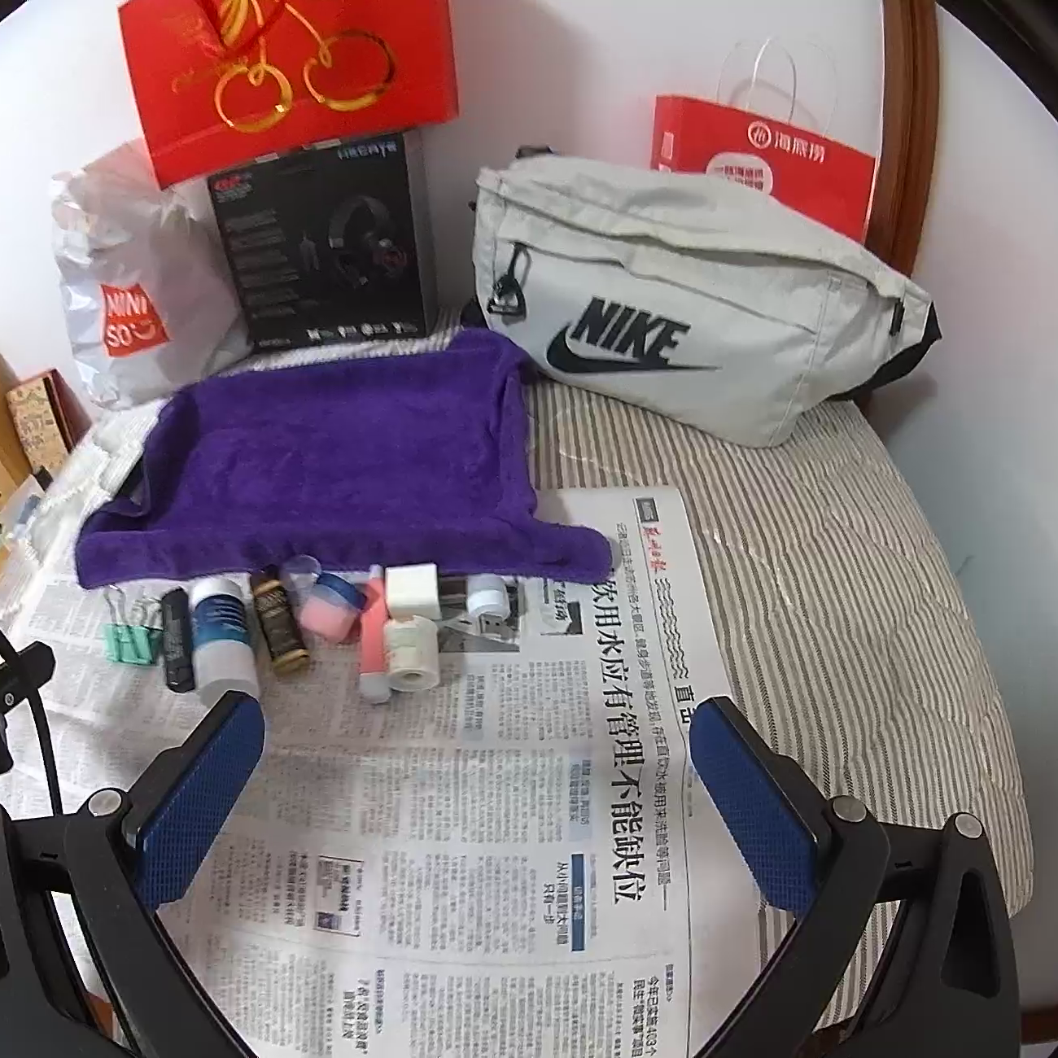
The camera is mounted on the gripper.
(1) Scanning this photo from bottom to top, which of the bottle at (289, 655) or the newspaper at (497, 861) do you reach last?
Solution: the bottle
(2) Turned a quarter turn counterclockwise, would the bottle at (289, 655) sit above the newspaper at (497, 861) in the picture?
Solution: no
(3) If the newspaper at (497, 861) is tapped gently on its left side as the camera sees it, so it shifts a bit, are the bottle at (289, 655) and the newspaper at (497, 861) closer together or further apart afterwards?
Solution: further apart
